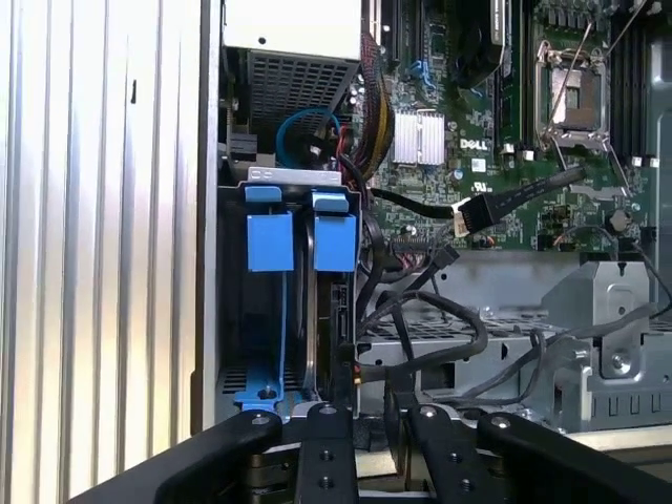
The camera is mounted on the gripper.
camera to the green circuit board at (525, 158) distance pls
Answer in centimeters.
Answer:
About 35.0 centimeters
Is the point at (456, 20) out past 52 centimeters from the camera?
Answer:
No
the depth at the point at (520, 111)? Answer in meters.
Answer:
About 0.333 meters
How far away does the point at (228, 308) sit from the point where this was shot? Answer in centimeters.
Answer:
About 33.0 centimeters
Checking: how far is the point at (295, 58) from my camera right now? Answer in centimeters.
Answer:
About 18.7 centimeters
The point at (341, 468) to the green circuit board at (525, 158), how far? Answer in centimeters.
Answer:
About 33.4 centimeters
